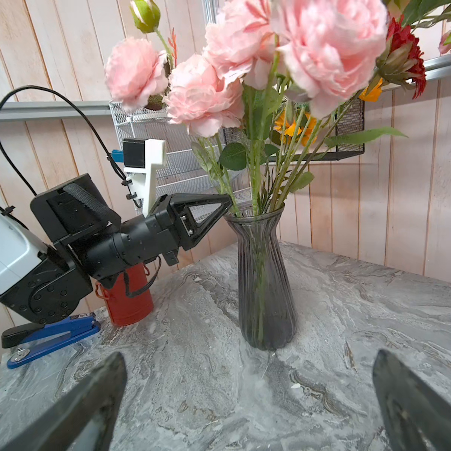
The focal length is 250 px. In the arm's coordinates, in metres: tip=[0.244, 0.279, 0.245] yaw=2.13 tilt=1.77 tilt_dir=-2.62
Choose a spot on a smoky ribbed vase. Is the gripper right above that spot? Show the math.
Smoky ribbed vase: at (267, 314)
Where the gripper would land: below the picture
Error right in the picture ≈ -0.001 m
Error up in the picture ≈ 0.267 m
Picture right, in the arm's axes = (cos(yaw), sin(yaw)) = (cos(2.13), sin(2.13)) = (-0.531, 0.848)
Picture up, in the arm's axes = (-sin(yaw), cos(yaw)) = (-0.848, -0.531)
Move = error right · picture right + error up · picture up = -0.001 · (-0.531, 0.848) + 0.267 · (-0.848, -0.531) = (-0.226, -0.143) m
Target = tip + move = (0.244, 0.279) + (-0.226, -0.143) = (0.018, 0.136) m
Length of the move = √((-0.226)² + (-0.143)²) = 0.267 m
Lined up (within 0.02 m)? 0.267 ≥ 0.02, so no
